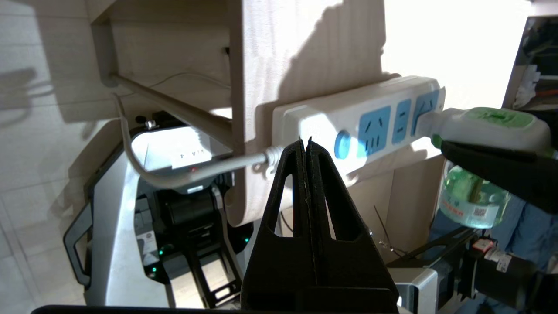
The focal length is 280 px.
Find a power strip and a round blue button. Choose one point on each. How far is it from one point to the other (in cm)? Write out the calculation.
Power strip: pixel (359, 121), depth ≈ 18.5 cm
Round blue button: pixel (341, 146), depth ≈ 17.7 cm
Offset in the image plane ≈ 2.2 cm
Depth offset = 18.5 - 17.7 = 0.8 cm
Straight-line distance = sqrt(offset in the image plane^2 + depth offset^2) = sqrt(2.2^2 + 0.8^2) = 2.3 cm
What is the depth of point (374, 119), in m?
0.195
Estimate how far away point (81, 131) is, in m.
0.783
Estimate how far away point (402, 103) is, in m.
0.214
